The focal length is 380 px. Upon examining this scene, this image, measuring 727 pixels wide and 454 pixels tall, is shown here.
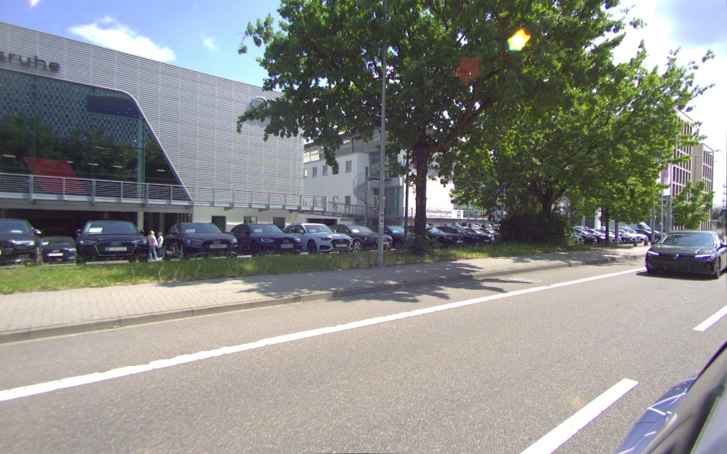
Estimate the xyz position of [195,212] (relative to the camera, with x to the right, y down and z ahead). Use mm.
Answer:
(-11810, -696, 27262)

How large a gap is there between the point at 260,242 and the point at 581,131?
605 inches

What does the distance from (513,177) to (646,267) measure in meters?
9.50

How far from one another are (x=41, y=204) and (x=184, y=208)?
782cm

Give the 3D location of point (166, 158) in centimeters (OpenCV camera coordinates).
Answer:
(-1329, -426, 2594)

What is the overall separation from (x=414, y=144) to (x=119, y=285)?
1058 centimetres

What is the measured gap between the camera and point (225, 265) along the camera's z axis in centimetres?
959

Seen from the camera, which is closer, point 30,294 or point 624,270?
point 30,294

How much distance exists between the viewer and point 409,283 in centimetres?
925

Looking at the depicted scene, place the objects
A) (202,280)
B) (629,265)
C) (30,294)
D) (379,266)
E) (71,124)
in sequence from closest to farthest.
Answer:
1. (30,294)
2. (202,280)
3. (379,266)
4. (629,265)
5. (71,124)

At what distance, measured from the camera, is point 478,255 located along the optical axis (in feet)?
50.3

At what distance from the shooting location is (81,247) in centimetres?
1025

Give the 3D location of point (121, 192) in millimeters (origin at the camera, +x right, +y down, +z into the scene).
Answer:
(-14400, -1778, 22802)

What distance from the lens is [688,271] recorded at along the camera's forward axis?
1300 centimetres

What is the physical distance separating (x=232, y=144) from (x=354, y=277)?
22346 millimetres

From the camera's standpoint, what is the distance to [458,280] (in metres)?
10.2

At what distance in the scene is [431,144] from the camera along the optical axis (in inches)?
579

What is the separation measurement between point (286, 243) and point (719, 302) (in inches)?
461

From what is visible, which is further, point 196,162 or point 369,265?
point 196,162

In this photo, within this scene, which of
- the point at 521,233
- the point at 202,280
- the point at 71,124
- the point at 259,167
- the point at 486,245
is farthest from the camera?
the point at 71,124

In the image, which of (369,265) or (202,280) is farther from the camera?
(369,265)

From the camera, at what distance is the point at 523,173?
21.3 m

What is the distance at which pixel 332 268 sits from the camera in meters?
10.8
